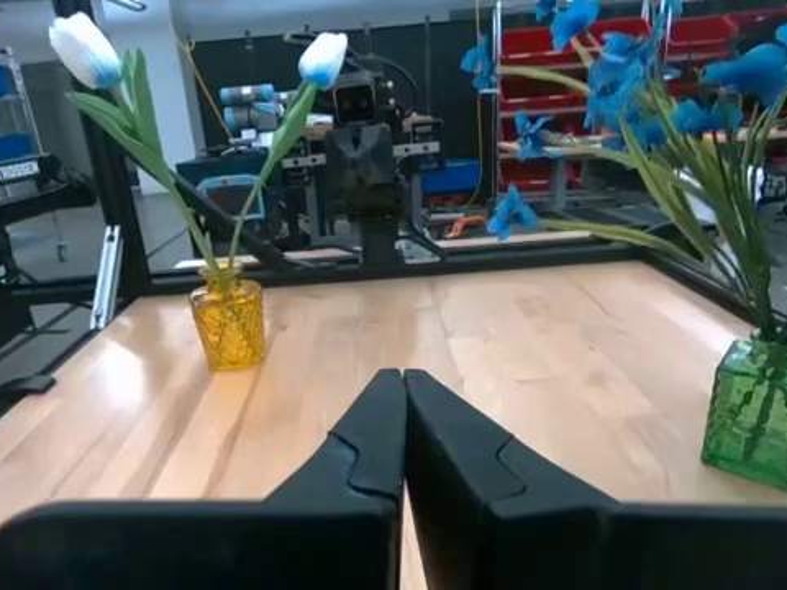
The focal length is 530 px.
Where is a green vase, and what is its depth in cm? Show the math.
Position in the image: (773, 377)
Opposite edges: (746, 478), (781, 346)
Size in pixels = √((781 - 746)² + (478 - 346)²) = 137 px
True size ≈ 8.5 cm
Depth = focal length · true size / size in pixels = 530 · 8.5 / 137 = 32.9 cm
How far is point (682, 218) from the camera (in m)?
0.291
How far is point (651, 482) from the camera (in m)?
0.336
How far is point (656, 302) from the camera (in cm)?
60.4
